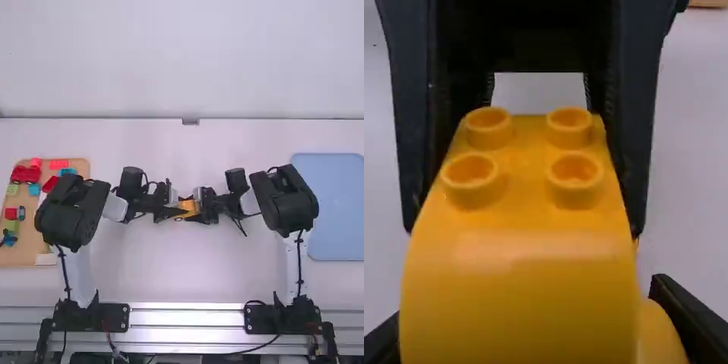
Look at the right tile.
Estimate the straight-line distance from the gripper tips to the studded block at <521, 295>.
5.3 cm.
